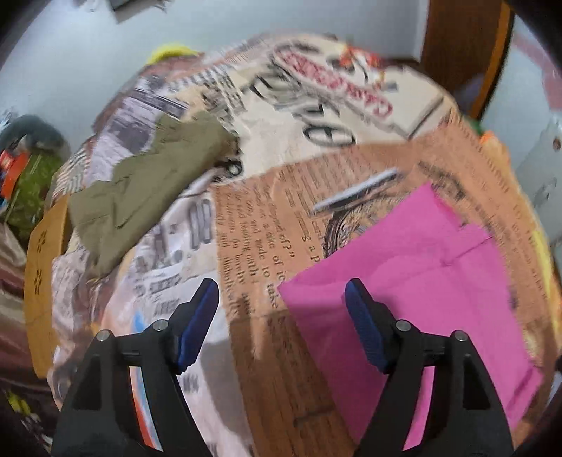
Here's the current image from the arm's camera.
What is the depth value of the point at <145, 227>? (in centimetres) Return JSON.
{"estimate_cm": 21.3}

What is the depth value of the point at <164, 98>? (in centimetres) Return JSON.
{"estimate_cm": 35.5}

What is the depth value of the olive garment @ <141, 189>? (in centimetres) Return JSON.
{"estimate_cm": 24.8}

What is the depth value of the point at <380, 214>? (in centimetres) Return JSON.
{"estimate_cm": 20.1}

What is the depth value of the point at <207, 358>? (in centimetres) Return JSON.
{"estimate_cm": 13.8}

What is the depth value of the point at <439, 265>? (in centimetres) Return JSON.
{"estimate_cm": 14.0}

